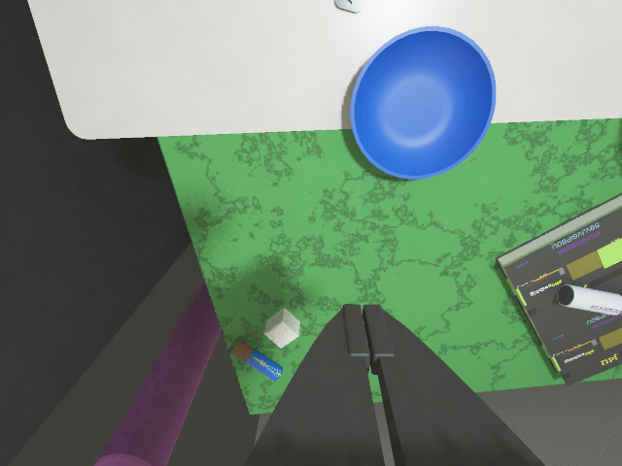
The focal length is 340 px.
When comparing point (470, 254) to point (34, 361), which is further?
point (34, 361)

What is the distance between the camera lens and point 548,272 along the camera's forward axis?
0.327 meters

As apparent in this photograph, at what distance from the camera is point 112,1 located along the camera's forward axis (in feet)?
0.866

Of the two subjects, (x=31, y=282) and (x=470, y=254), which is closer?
(x=470, y=254)

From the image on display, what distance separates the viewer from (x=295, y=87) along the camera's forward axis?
0.285m

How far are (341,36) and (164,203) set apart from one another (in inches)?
31.90

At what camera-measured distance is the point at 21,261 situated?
1.662 ft

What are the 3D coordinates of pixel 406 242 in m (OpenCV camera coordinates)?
(0.095, 0.009, 0.341)

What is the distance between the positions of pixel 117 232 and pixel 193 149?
1.735 ft

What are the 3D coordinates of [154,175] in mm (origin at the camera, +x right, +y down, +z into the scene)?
(-421, -155, 917)

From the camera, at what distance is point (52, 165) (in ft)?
1.930

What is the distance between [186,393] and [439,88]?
578 millimetres

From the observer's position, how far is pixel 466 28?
26.6cm

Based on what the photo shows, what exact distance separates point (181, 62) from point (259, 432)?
479mm

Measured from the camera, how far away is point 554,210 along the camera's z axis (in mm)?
324

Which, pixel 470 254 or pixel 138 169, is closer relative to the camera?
pixel 470 254

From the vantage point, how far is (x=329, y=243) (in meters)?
0.343
